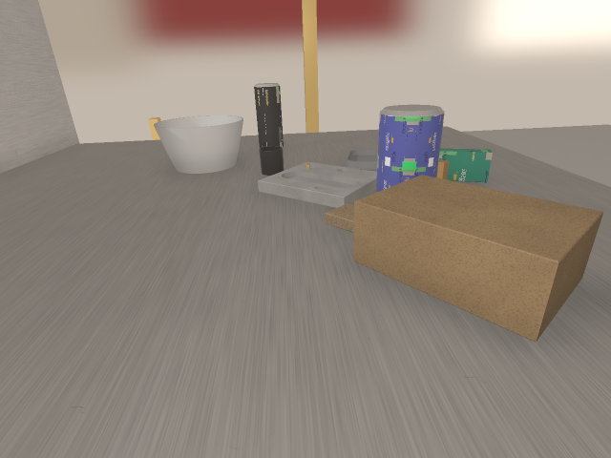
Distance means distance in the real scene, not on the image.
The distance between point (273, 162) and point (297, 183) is 11.2 centimetres.
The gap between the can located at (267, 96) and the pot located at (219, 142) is 6.7 centimetres.
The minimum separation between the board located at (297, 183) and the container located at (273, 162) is 2.9 centimetres.
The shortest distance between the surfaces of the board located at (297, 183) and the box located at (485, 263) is 9.4 centimetres.
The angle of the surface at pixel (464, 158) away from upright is 0°.
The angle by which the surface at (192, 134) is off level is 76°.
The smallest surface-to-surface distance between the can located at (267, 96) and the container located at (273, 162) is 14.7 centimetres.
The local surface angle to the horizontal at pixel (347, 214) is 1°.
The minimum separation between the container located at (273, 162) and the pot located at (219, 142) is 5.6 centimetres.
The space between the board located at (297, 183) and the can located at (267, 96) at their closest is 18.2 centimetres.
